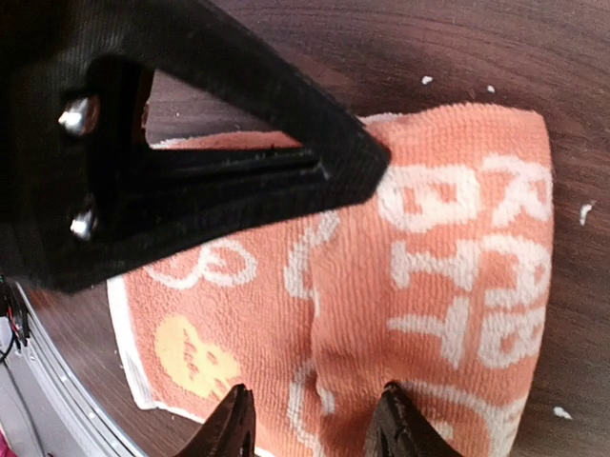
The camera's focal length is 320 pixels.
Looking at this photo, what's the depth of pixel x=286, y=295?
4.0 in
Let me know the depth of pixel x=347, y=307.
3.4 in
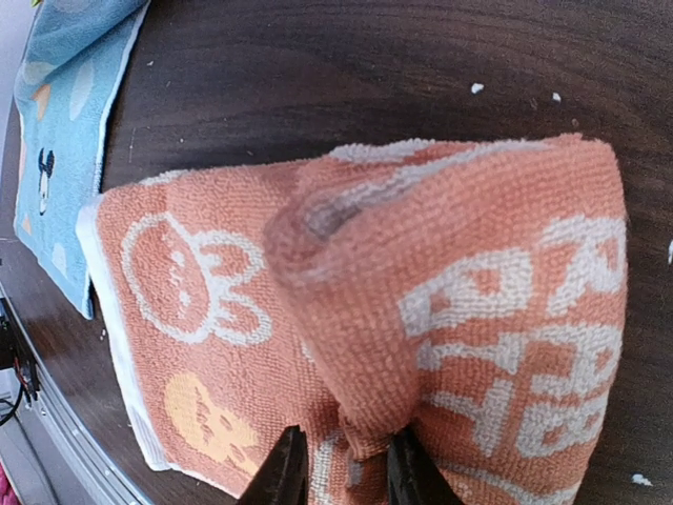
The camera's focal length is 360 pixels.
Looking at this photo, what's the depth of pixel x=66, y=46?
6.5 in
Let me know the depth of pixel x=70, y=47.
6.6 in
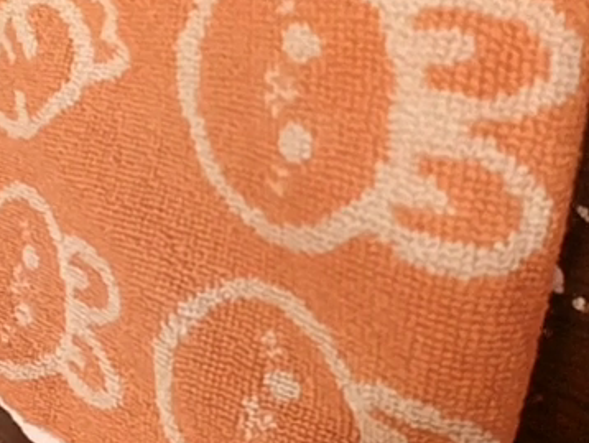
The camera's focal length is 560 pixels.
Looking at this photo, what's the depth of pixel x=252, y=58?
3.4 in
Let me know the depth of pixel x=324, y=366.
3.4 in
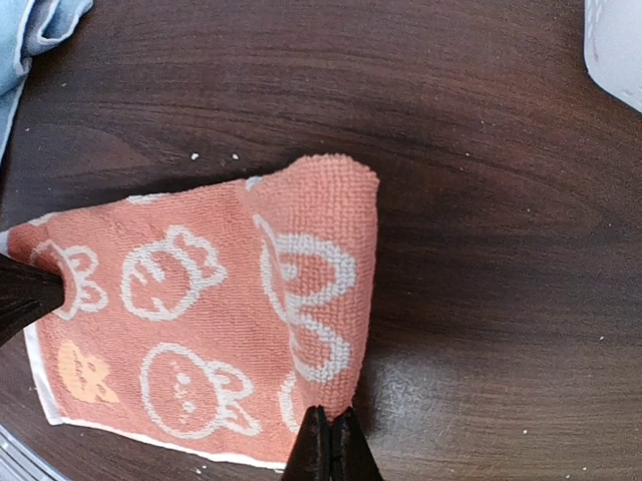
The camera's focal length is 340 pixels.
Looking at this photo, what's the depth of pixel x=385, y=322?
5.5 in
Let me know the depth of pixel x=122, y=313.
5.7 in
